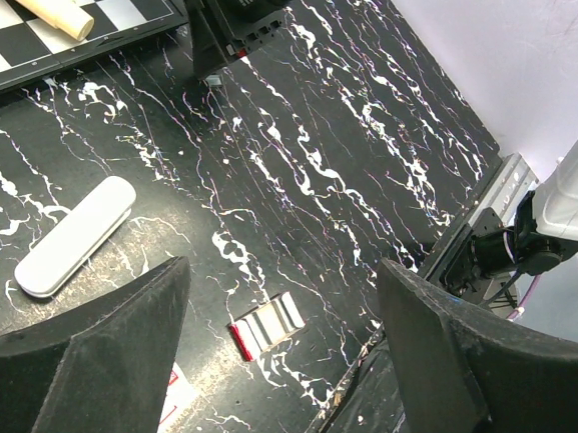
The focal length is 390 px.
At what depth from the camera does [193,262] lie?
371mm

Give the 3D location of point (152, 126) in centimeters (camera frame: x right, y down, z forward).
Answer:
(-13.8, -9.1, 39.6)

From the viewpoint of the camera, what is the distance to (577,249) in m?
0.462

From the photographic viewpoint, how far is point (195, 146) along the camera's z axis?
41.3 centimetres

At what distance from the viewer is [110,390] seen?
0.082 metres

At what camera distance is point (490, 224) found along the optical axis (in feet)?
2.058

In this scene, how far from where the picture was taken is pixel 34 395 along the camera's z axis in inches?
2.27

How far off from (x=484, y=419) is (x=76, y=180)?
358 millimetres

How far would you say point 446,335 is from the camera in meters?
0.085

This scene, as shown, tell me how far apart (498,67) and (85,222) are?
70.7cm

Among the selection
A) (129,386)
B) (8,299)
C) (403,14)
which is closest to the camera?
(129,386)

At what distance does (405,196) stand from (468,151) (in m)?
0.208

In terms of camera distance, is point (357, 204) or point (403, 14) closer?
point (357, 204)

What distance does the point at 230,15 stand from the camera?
13.77 inches

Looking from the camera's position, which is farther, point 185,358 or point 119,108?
point 119,108

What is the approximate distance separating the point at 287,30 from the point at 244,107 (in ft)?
0.536

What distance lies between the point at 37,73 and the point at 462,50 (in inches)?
26.55

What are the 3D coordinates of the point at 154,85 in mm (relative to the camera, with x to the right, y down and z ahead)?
(-142, -138, 412)

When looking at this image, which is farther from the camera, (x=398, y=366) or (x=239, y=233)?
(x=239, y=233)

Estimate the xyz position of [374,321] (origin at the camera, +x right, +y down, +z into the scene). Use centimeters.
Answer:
(9.9, 12.2, 45.4)

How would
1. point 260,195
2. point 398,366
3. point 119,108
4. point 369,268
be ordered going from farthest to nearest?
1. point 369,268
2. point 260,195
3. point 119,108
4. point 398,366

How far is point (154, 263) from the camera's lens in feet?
1.157

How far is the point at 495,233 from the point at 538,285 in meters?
0.181
